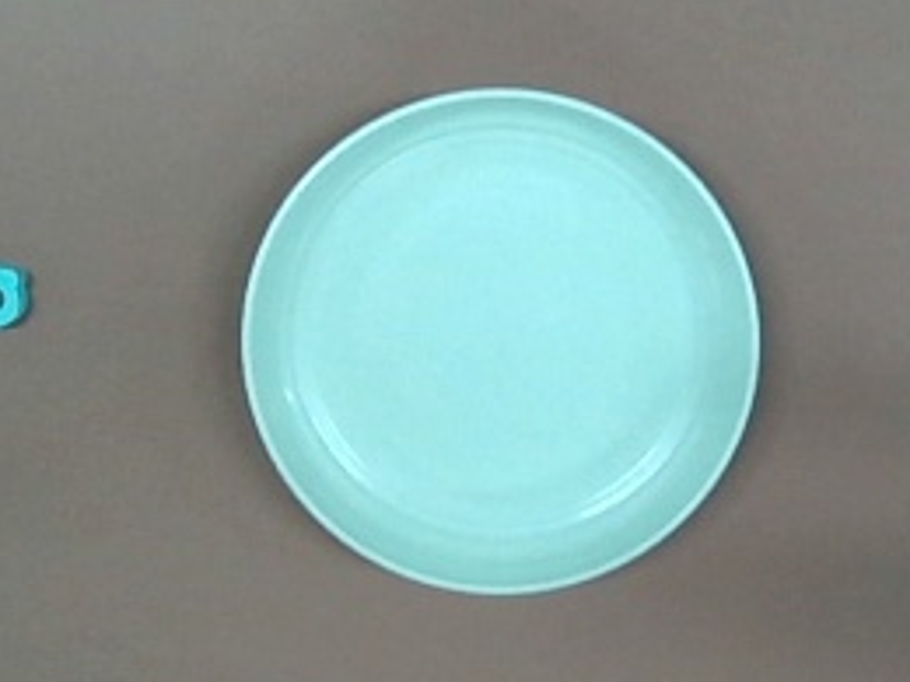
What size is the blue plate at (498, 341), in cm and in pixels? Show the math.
True span ≈ 19.8 cm
Opposite edges: (243, 342), (757, 342)
Apparent span = 757 − 243 = 514 px
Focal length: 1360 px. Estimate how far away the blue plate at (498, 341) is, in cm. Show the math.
Distance from the camera = focal length × true span / apparent span = 1360 × 19.8 / 514 = 52.4 cm
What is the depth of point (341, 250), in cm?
52.9
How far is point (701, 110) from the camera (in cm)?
52.7
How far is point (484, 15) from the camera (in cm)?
51.9
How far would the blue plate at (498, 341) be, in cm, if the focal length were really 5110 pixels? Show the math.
Distance from the camera = focal length × true span / apparent span = 5110 × 19.8 / 514 = 196.8 cm
